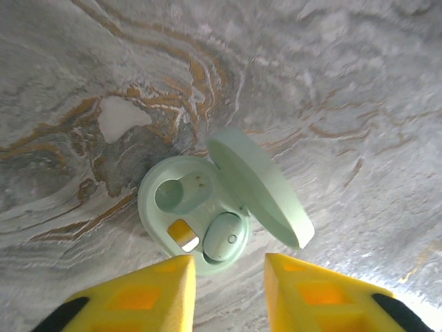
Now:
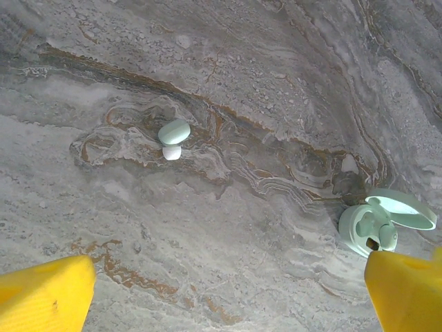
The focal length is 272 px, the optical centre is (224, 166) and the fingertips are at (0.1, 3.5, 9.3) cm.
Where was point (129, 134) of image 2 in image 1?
out of view
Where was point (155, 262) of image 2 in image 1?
out of view
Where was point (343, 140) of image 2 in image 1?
[73, 76]
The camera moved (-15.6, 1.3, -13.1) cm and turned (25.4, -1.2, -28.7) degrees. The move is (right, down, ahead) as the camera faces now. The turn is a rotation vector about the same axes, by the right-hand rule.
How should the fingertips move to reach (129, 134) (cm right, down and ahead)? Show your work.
Match in image 1: out of view, so can't triangulate
Depth by eye ≈ 17.6 cm
Right of the camera = (x - centre x) · depth / focal length = (129 - 224) · 17.6 / 272 = -6.1 cm
Down from the camera = (y - centre y) · depth / focal length = (134 - 166) · 17.6 / 272 = -2.1 cm
From the fingertips = (right, down, depth) - fingertips = (-6.1, -2.1, 17.6) - (0.1, 3.5, 9.3) = (-6.2, -5.6, 8.3) cm
Between the fingers? no
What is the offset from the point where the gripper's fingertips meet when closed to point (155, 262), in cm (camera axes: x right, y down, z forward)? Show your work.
Match in image 1: out of view, so can't triangulate
Depth by eye ≈ 17.5 cm
Right of the camera = (x - centre x) · depth / focal length = (155 - 224) · 17.5 / 272 = -4.4 cm
Down from the camera = (y - centre y) · depth / focal length = (262 - 166) · 17.5 / 272 = 6.2 cm
From the fingertips = (right, down, depth) - fingertips = (-4.4, 6.2, 17.5) - (0.1, 3.5, 9.3) = (-4.5, 2.7, 8.2) cm
Between the fingers? no
